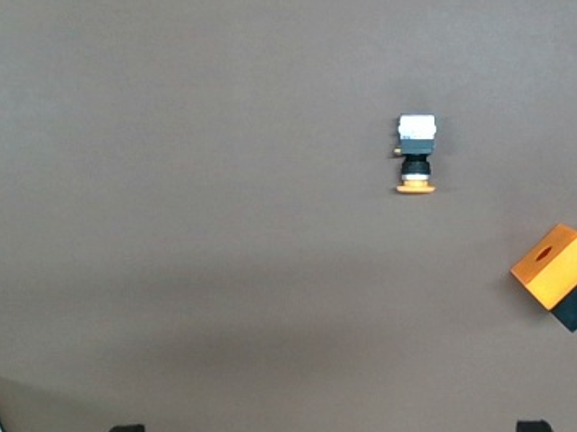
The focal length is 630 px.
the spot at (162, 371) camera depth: 69 centimetres
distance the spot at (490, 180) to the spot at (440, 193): 5 centimetres
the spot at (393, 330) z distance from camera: 65 centimetres
